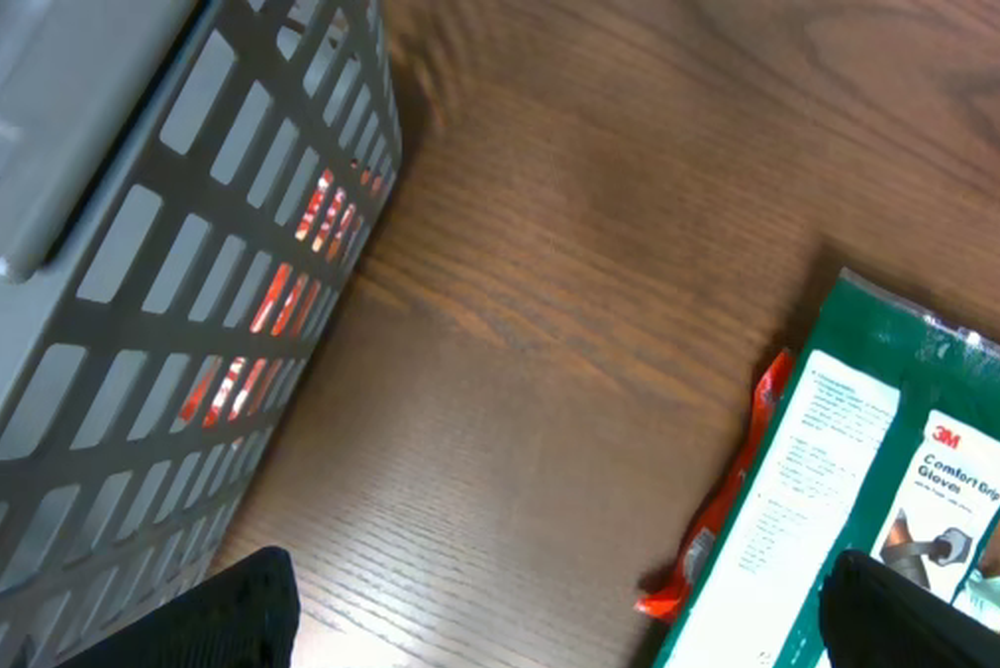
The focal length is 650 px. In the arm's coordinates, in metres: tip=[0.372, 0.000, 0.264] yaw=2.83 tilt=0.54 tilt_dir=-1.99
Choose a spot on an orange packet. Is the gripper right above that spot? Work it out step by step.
Orange packet: at (662, 603)
Going straight down, the gripper lands at: (519, 456)
Offset right in the image ≈ 0.082 m
Offset up in the image ≈ -0.082 m
Image right, in the arm's axes = (cos(yaw), sin(yaw)) = (cos(2.83), sin(2.83)) = (-0.952, 0.307)
Image up, in the arm's axes = (-sin(yaw), cos(yaw)) = (-0.307, -0.952)
Move = offset right × image right + offset up × image up = 0.082 × (-0.952, 0.307) + (-0.082) × (-0.307, -0.952) = (-0.053, 0.103) m
Goal = tip + move = (0.372, 0.000) + (-0.053, 0.103) = (0.319, 0.103) m
Distance to move = √((-0.053)² + 0.103²) = 0.116 m
Lined up (within 0.02 m)? 0.116 ≥ 0.02, so no
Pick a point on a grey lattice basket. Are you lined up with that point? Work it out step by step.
Grey lattice basket: at (107, 367)
Going straight down, the gripper lands at: (519, 456)
Offset right in the image ≈ -0.100 m
Offset up in the image ≈ 0.034 m
Image right, in the arm's axes = (cos(yaw), sin(yaw)) = (cos(2.83), sin(2.83)) = (-0.952, 0.307)
Image up, in the arm's axes = (-sin(yaw), cos(yaw)) = (-0.307, -0.952)
Move = offset right × image right + offset up × image up = -0.100 × (-0.952, 0.307) + 0.034 × (-0.307, -0.952) = (0.085, -0.063) m
Goal = tip + move = (0.372, 0.000) + (0.085, -0.063) = (0.457, -0.063) m
Distance to move = √(0.085² + (-0.063)²) = 0.106 m
Lined up (within 0.02 m)? 0.106 ≥ 0.02, so no
